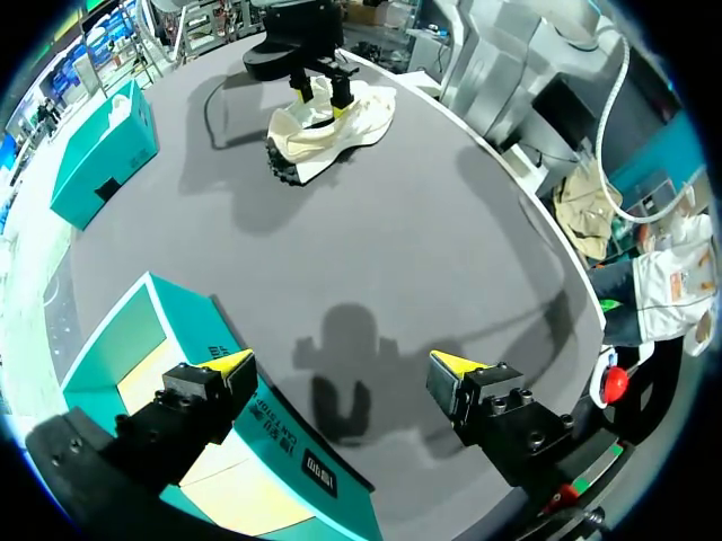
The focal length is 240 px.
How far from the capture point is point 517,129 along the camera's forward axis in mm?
748

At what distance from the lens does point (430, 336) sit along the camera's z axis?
312 millimetres

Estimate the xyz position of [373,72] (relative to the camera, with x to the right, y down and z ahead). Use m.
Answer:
(0.057, -0.548, 0.494)

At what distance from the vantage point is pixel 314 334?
0.299 m

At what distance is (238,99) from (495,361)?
2.488ft

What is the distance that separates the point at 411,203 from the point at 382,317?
0.614 feet

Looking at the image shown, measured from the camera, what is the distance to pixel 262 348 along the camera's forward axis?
0.939 feet

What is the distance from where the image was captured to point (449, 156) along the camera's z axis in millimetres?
413

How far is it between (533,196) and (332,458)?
63.8cm

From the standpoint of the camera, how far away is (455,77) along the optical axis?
23.08 inches

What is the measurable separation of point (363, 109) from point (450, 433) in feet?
1.747

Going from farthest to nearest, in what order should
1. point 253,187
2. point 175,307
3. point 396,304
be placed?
point 253,187 → point 396,304 → point 175,307

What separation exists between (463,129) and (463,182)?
7.29 inches

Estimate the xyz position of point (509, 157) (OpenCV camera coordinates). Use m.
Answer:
(0.648, -0.470, 0.757)

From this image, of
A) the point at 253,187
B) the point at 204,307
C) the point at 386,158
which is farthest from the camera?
the point at 386,158

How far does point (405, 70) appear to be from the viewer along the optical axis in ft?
3.212

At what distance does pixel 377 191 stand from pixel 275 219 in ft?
0.541

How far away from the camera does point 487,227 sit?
1.225 ft

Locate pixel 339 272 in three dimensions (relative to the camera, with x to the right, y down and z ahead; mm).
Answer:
(-20, 3, 325)

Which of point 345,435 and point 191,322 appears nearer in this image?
point 191,322

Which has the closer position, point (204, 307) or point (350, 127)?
point (204, 307)

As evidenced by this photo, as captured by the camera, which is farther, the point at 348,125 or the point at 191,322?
the point at 348,125

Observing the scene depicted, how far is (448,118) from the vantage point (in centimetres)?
45.7
